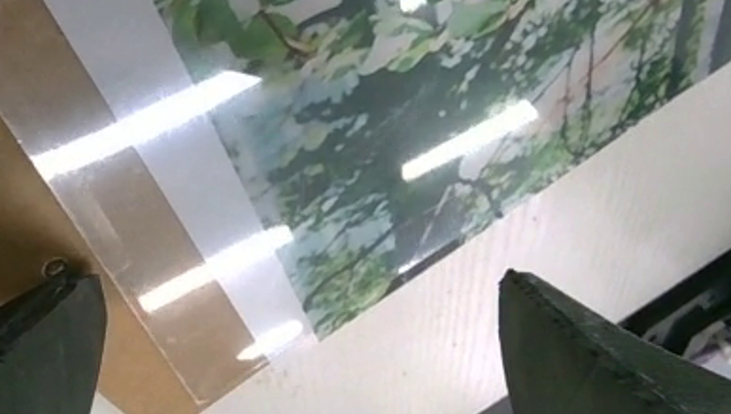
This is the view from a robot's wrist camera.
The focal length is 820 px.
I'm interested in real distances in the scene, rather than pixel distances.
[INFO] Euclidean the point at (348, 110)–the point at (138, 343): 2.7 in
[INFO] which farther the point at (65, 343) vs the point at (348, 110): The point at (348, 110)
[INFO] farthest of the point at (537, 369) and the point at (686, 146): The point at (686, 146)
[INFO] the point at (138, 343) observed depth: 6.8 in
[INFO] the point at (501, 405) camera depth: 13.8 in
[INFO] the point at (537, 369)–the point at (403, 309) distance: 4.3 in
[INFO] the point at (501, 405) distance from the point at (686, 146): 5.5 in
